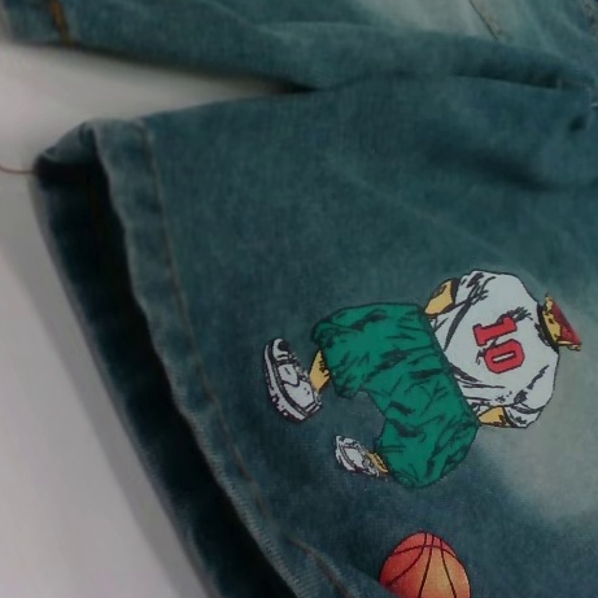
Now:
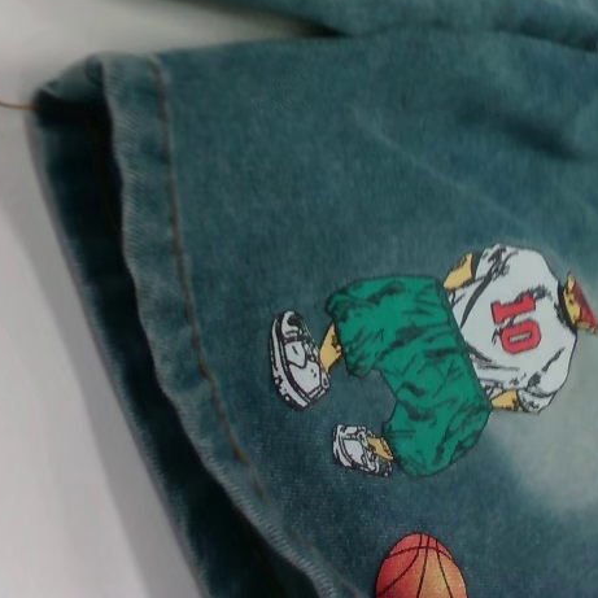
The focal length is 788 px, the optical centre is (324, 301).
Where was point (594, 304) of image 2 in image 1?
[575, 323]
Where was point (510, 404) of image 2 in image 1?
[497, 420]
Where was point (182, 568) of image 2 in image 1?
[188, 578]
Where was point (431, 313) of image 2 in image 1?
[414, 337]
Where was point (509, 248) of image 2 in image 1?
[486, 274]
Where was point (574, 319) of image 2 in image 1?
[555, 338]
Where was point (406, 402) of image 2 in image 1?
[395, 420]
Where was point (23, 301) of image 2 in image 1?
[33, 342]
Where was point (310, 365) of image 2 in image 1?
[303, 384]
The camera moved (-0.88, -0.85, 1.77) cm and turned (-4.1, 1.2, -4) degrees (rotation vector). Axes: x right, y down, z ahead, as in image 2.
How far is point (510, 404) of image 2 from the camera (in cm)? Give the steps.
In image 1: (497, 420)
Lens distortion: small
Without the rotation = (497, 420) rotated by (4.1, -1.2, 4) degrees = (472, 374)
Shift in x = 472 − 510 = -38 px
Pixels from centre = 472 − 324 = 148 px
Depth = (focal length × move right − pixels from centre × move ahead) ÷ shift = (788 × (-0.88) − 148 × 1.77) ÷ (-38) = (-693.44 − 261.96) ÷ (-38) = -955.4 ÷ (-38) = 25.1 cm
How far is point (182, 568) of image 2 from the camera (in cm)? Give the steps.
In image 1: (188, 578)
Lens distortion: small
Without the rotation = (188, 578) rotated by (4.1, -1.2, 4) degrees = (157, 507)
Shift in y = 507 − 568 = -61 px
Pixels from centre = 507 − 301 = 206 px
Depth = (focal length × move down − pixels from centre × move ahead) ÷ shift = (788 × (-0.85) − 206 × 1.77) ÷ (-61) = (-669.8 − 364.62) ÷ (-61) = -1034.42 ÷ (-61) = 17.0 cm
